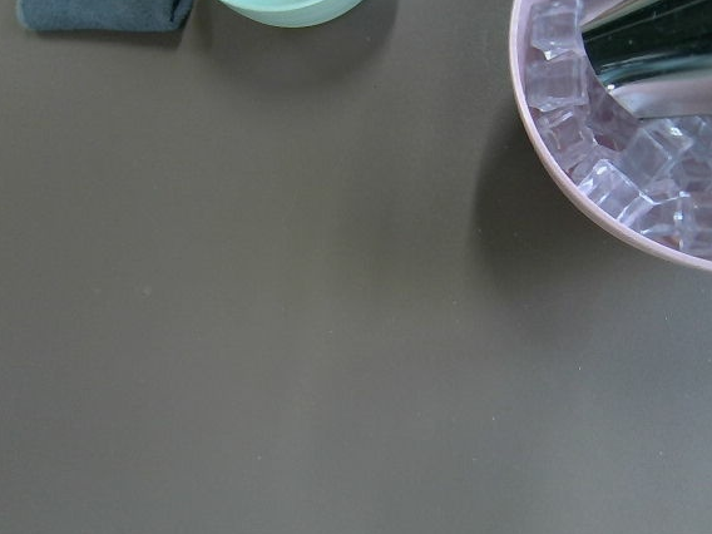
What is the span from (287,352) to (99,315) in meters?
0.129

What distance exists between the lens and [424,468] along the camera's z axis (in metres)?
0.321

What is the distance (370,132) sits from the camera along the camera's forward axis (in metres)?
0.353

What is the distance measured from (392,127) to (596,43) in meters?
0.132

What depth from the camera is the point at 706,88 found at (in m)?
0.236

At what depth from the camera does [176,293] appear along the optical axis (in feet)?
1.205

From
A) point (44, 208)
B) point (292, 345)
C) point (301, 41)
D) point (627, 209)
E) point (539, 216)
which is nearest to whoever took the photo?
point (627, 209)

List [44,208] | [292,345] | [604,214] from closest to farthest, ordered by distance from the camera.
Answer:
[604,214] < [292,345] < [44,208]

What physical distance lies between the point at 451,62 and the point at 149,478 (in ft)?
1.021

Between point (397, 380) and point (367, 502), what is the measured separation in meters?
0.070

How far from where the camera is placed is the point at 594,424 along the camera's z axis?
0.999 feet

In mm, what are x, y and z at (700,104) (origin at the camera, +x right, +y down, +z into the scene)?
(147, -69, 243)

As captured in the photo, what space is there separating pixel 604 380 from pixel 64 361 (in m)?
0.328

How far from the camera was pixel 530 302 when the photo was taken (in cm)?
32.0

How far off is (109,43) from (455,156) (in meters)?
0.251

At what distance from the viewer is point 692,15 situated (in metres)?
0.227

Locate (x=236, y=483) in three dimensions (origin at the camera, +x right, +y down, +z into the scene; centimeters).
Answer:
(-7.0, 12.7, 34.4)

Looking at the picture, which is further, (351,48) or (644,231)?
(351,48)

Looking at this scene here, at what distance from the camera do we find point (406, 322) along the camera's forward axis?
33.3 cm

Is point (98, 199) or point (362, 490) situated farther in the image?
point (98, 199)

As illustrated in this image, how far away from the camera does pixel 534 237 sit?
32.4 cm

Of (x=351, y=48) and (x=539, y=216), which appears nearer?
(x=539, y=216)

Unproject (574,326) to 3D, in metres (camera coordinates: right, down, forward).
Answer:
(0.119, 0.033, 0.313)
